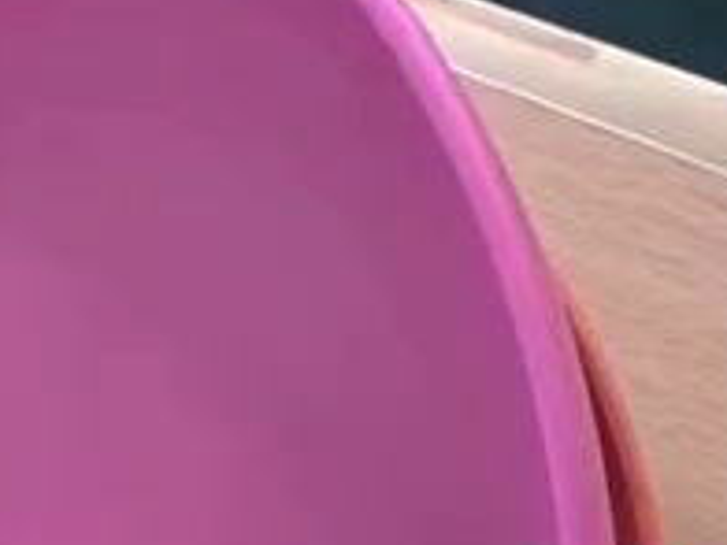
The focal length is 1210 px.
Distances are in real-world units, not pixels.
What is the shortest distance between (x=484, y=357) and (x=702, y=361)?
7.4 cm

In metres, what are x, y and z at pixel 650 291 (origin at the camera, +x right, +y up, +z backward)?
(0.044, -0.003, -0.183)

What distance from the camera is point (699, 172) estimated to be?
0.599 ft

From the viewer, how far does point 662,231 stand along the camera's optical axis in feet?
0.603

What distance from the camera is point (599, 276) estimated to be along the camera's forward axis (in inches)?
7.37

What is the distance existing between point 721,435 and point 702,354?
0.042ft

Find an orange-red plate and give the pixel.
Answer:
(624, 480)

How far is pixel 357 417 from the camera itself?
130 millimetres

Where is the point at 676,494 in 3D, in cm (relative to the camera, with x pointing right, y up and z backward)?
(4.7, -3.3, -17.5)

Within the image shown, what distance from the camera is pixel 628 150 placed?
189mm

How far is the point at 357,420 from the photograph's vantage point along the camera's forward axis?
0.425 ft

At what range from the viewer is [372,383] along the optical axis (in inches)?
5.01

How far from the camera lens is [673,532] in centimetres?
17.4
